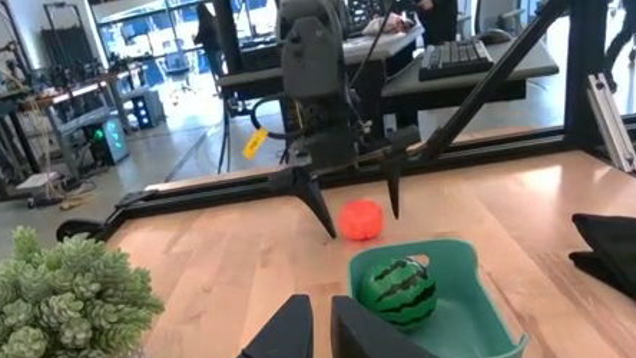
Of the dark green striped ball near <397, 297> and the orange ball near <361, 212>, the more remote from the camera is the orange ball.
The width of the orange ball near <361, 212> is 4.7 centimetres.
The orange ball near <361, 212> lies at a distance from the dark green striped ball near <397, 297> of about 20.5 centimetres.
